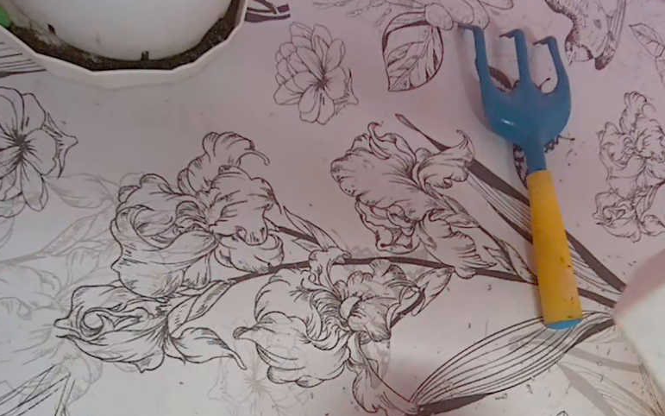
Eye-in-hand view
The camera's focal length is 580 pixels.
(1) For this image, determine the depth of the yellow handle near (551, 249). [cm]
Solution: 38.1 cm
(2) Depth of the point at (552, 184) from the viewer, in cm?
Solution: 39.8 cm
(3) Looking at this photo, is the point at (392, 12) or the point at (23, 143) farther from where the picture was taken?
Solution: The point at (392, 12)
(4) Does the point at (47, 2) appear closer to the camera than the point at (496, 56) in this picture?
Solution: Yep
